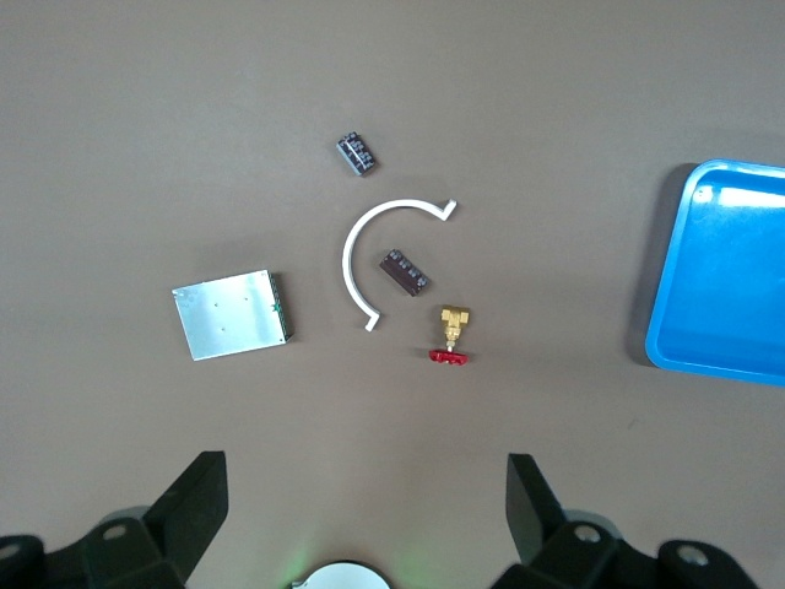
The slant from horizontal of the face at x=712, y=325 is 1°.
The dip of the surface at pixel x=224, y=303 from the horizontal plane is 1°.
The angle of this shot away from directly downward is 11°.
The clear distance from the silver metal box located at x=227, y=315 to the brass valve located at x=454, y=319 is 20.0 cm.
